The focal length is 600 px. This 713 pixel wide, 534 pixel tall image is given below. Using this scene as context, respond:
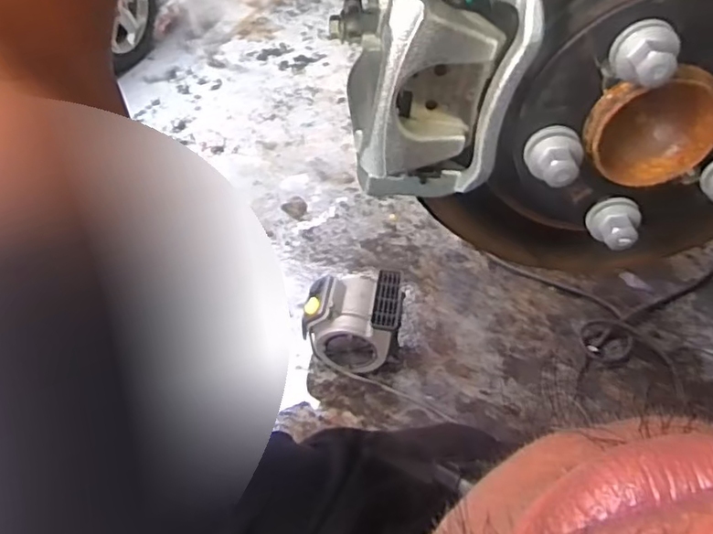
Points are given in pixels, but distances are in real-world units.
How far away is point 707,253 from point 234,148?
6.767 feet

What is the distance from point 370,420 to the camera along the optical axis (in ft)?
6.05

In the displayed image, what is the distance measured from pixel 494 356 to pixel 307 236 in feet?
2.88

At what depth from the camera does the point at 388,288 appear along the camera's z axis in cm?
187.5

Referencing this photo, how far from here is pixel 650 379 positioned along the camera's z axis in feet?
6.33

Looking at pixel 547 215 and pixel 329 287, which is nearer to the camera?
pixel 547 215

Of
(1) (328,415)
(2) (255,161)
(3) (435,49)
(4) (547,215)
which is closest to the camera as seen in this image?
(3) (435,49)

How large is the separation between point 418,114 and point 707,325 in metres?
2.17

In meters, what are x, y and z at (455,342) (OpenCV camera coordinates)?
(0.337, 0.256, 2.042)

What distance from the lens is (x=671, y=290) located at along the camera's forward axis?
2.23 meters

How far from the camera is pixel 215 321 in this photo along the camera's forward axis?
1.92m

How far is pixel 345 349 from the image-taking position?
6.024 ft

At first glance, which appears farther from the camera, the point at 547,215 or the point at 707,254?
the point at 707,254

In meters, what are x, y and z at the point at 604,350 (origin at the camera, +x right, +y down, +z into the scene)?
(0.828, 0.279, 2.005)

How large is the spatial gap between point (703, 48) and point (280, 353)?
182.8cm

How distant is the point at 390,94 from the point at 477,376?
1.75 m

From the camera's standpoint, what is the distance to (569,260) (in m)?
0.42

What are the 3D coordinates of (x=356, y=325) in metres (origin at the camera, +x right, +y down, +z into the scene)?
(-0.001, 0.175, 1.815)

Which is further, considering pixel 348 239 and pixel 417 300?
pixel 348 239

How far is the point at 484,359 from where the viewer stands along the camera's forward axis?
1.99m

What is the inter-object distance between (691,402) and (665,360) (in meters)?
0.16

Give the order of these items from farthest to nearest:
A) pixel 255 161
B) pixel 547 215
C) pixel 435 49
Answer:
pixel 255 161 > pixel 547 215 > pixel 435 49

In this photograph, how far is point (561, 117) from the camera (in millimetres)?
318
